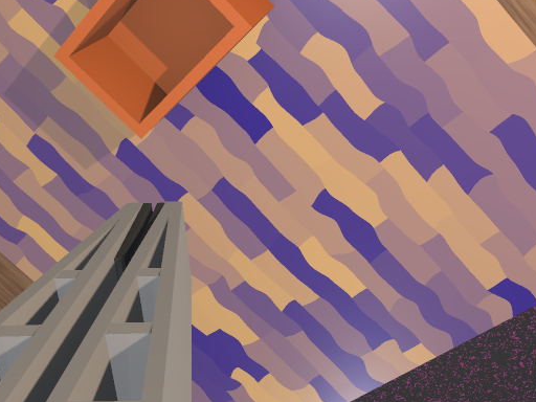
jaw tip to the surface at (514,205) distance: 0.318 m.
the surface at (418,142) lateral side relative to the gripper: Right.
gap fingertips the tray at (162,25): 0.289 m.
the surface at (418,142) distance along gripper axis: 0.258 m.
